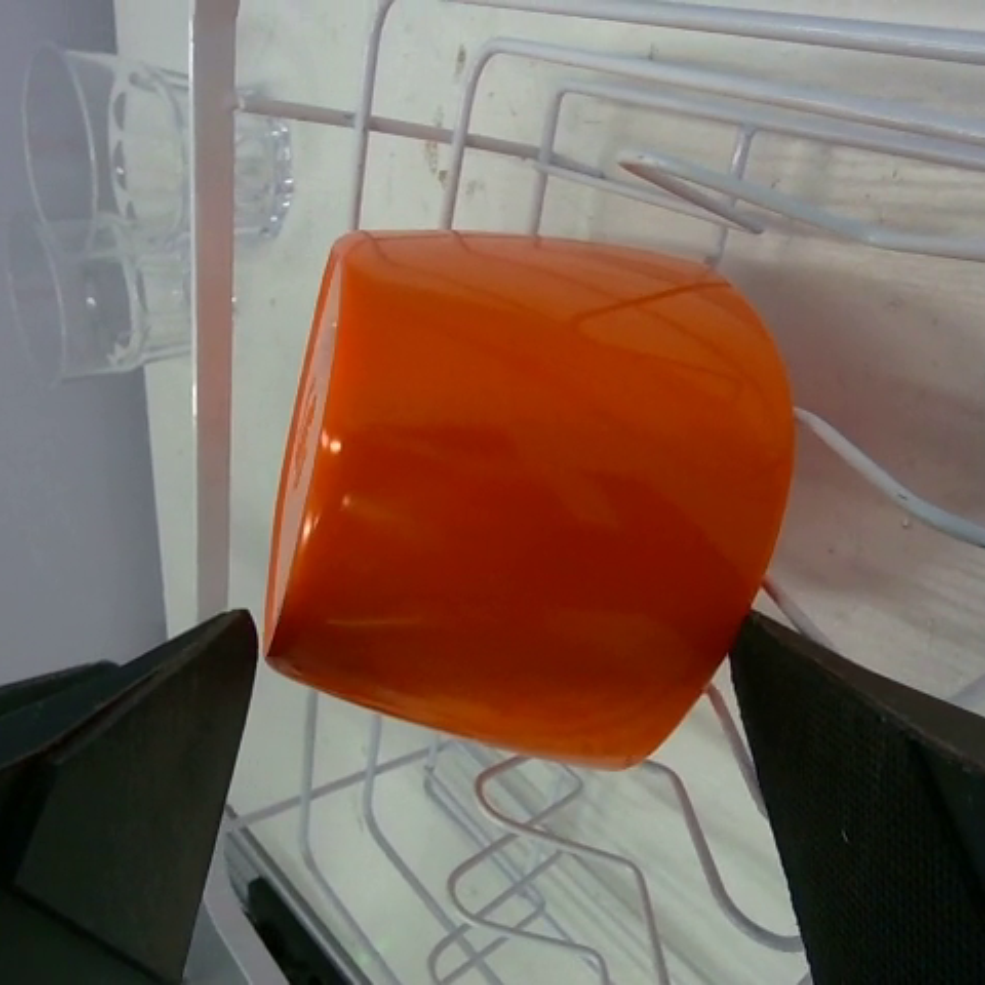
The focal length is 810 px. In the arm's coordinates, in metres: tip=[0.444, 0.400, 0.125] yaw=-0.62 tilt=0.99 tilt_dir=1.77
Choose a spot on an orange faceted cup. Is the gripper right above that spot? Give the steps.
Orange faceted cup: pixel (540, 462)
Going straight down, the gripper lands at: (486, 602)
Offset right in the picture ≈ 0.014 m
Offset up in the picture ≈ 0.028 m
Picture right, in the arm's axes = (cos(yaw), sin(yaw)) = (cos(-0.62), sin(-0.62)) = (0.814, -0.581)
Picture up, in the arm's axes = (-sin(yaw), cos(yaw)) = (0.581, 0.814)
Move = offset right × picture right + offset up × picture up = 0.014 × (0.814, -0.581) + 0.028 × (0.581, 0.814) = (0.028, 0.015) m
Goal = tip + move = (0.444, 0.400) + (0.028, 0.015) = (0.472, 0.415) m
Length of the move = √(0.028² + 0.015²) = 0.032 m
Lined up (within 0.02 m)? 0.032 ≥ 0.02, so no
